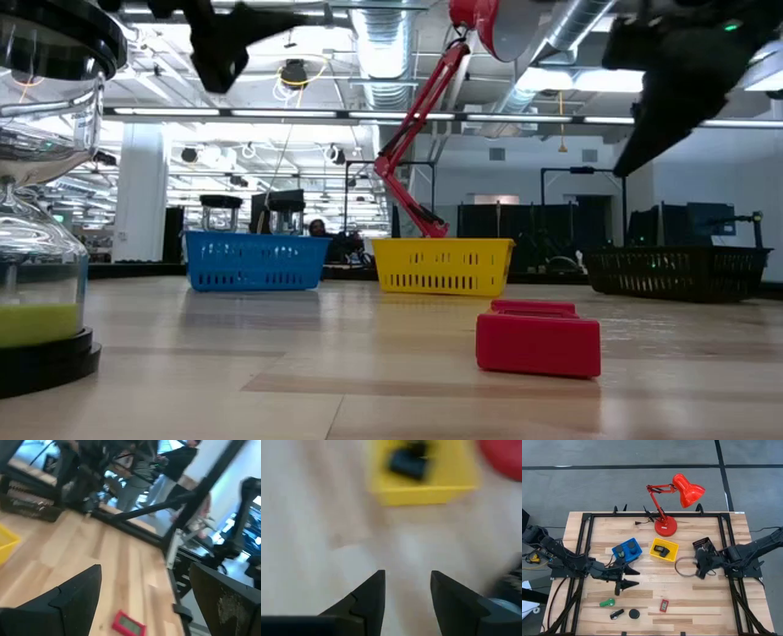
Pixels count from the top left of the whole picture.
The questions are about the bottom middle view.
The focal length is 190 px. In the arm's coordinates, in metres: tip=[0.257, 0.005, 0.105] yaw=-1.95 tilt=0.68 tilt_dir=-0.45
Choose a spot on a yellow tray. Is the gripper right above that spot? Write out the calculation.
Yellow tray: pixel (425, 475)
Spot straight below the gripper: (392, 594)
Gap right in the picture ≈ 0.043 m
Gap up in the picture ≈ 0.155 m
Picture right, in the arm's axes = (cos(yaw), sin(yaw)) = (cos(-1.95), sin(-1.95)) = (-0.370, -0.929)
Picture up, in the arm's axes = (-sin(yaw), cos(yaw)) = (0.929, -0.370)
Move = gap right × picture right + gap up × picture up = 0.043 × (-0.370, -0.929) + 0.155 × (0.929, -0.370) = (0.128, -0.097) m
Goal = tip + move = (0.257, 0.005) + (0.128, -0.097) = (0.385, -0.092) m
Length of the move = √(0.128² + (-0.097)²) = 0.161 m
Lined up (within 0.02 m)? 0.161 ≥ 0.02, so no
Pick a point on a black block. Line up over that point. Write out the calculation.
Black block: pixel (407, 461)
Spot straight below the gripper: (392, 594)
Gap right in the picture ≈ 0.017 m
Gap up in the picture ≈ 0.173 m
Picture right, in the arm's axes = (cos(yaw), sin(yaw)) = (cos(-1.95), sin(-1.95)) = (-0.370, -0.929)
Picture up, in the arm's axes = (-sin(yaw), cos(yaw)) = (0.929, -0.370)
Move = gap right × picture right + gap up × picture up = 0.017 × (-0.370, -0.929) + 0.173 × (0.929, -0.370) = (0.154, -0.080) m
Goal = tip + move = (0.257, 0.005) + (0.154, -0.080) = (0.411, -0.075) m
Length of the move = √(0.154² + (-0.080)²) = 0.174 m
Lined up to begin with (within 0.02 m)? 0.174 ≥ 0.02, so no
